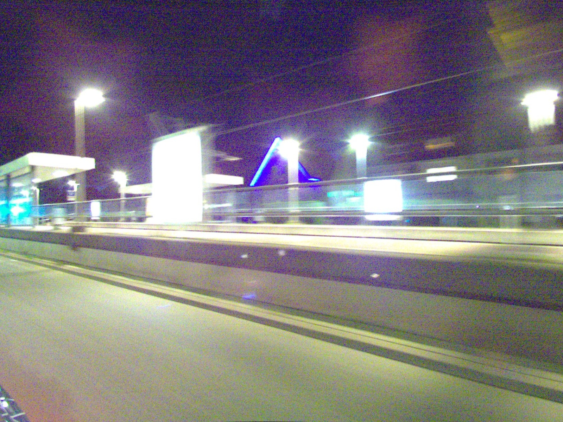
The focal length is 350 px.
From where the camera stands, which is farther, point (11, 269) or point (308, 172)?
point (308, 172)

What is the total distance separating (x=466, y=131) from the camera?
3327 centimetres

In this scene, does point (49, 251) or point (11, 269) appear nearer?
point (11, 269)

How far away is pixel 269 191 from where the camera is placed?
5.64 m

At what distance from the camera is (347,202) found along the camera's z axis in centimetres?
2655

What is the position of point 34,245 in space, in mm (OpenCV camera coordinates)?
(-9117, 1251, 12597)

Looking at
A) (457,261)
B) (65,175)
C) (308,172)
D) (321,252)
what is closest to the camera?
(457,261)

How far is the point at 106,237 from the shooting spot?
8.70 meters

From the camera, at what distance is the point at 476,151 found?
30.8 meters

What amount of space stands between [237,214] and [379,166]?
32.2m

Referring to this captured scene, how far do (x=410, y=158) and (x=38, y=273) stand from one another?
1265 inches

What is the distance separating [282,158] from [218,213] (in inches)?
1614

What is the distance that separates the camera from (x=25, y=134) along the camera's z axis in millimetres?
69697

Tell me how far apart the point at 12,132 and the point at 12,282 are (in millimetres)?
79362

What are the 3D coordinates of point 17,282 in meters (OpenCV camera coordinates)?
(-6.14, 1.62, 7.93)

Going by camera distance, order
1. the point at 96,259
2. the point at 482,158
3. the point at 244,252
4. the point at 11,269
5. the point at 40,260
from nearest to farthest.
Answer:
the point at 244,252 < the point at 96,259 < the point at 11,269 < the point at 40,260 < the point at 482,158

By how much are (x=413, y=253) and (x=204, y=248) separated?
3.61 m

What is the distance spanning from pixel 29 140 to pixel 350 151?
65925 mm

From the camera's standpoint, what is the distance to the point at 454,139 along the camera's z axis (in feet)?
107

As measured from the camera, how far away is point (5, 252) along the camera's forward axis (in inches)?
546

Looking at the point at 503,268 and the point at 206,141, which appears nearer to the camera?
the point at 503,268

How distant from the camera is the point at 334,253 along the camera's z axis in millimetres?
4565

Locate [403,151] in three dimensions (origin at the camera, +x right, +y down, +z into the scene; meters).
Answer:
(12.25, -5.80, 35.79)
